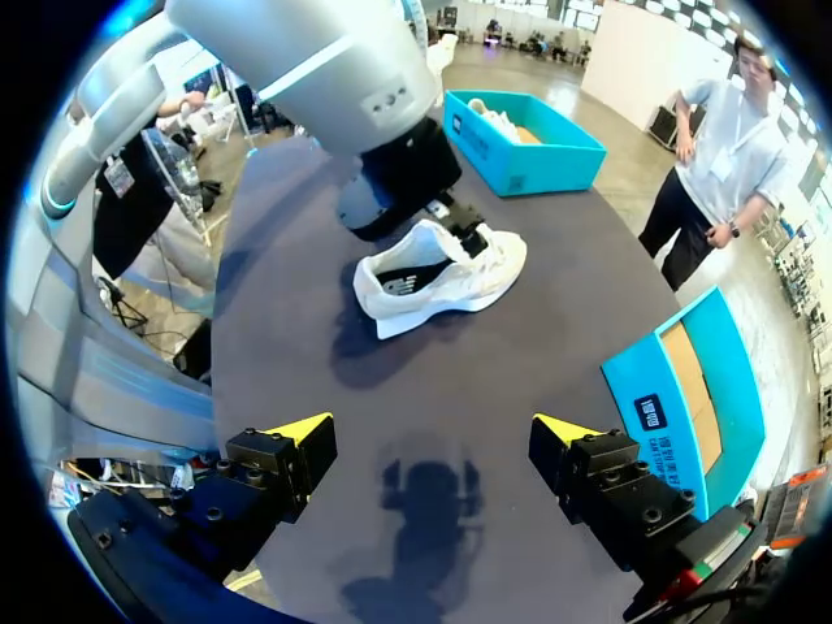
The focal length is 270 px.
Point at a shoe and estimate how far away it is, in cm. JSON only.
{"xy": [397, 304], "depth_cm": 34.5}
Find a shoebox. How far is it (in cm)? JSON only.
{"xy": [555, 156], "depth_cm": 47.4}
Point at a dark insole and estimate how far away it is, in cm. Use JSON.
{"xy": [408, 280], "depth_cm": 39.8}
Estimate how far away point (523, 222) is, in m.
0.524
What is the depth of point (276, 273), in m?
0.452
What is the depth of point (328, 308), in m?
0.424
